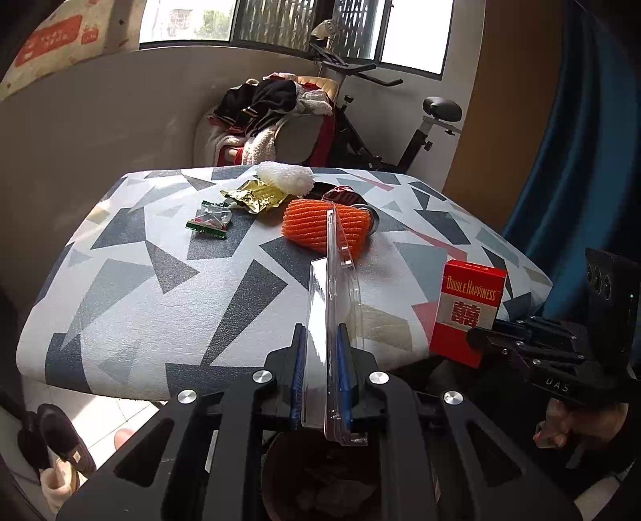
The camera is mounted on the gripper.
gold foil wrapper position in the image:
(256, 196)
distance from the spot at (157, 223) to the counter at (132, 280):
14 centimeters
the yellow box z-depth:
No yellow box in this image
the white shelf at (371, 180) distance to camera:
Not in view
